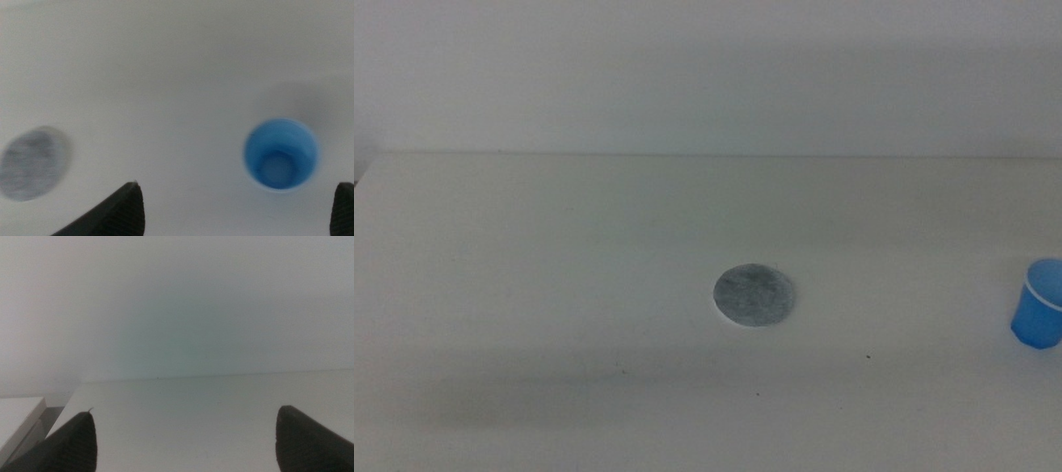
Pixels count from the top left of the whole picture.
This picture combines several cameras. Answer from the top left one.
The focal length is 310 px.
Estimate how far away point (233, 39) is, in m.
0.420
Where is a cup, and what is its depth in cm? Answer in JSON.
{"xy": [281, 155], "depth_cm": 35.3}
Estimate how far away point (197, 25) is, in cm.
43.8
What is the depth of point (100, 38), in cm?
45.5
